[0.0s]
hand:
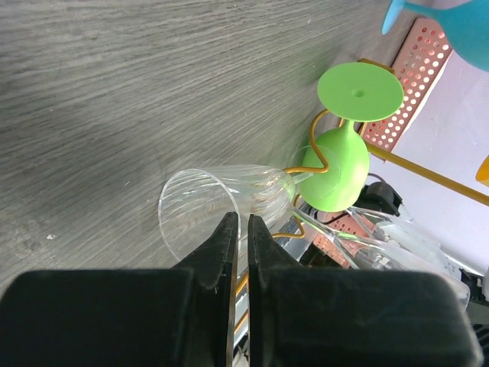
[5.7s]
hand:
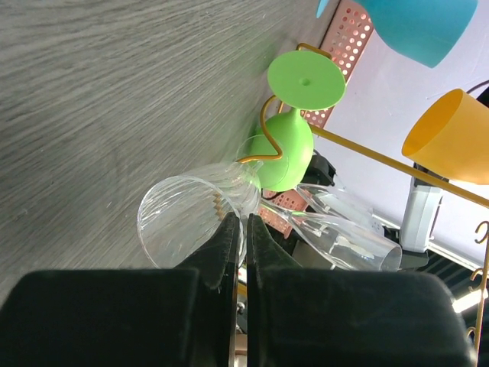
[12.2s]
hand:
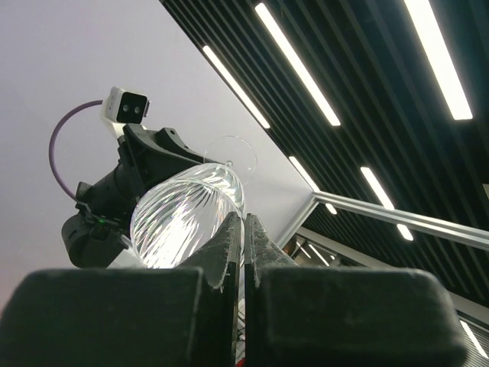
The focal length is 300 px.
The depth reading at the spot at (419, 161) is 2335 millimeters.
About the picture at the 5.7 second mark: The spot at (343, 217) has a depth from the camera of 704 millimeters.
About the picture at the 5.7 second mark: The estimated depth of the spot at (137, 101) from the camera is 115 millimeters.
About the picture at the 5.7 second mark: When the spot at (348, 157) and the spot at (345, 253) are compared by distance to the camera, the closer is the spot at (345, 253).
